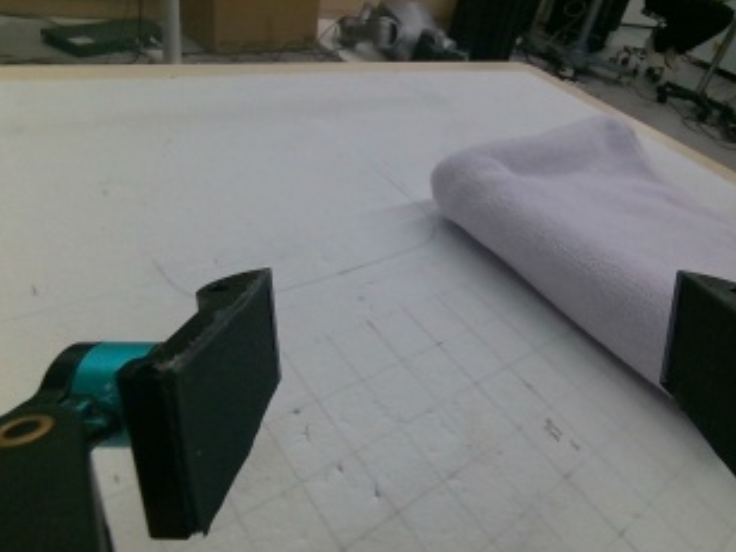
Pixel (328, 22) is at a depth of 262cm.
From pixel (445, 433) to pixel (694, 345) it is 11cm.
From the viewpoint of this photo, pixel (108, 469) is 16cm away.
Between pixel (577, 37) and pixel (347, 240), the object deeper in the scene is pixel (577, 37).
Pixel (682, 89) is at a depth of 319cm.
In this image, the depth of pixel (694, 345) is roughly 8cm.
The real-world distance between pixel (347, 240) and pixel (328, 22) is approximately 267cm.
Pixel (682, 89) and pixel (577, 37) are 78cm apart.
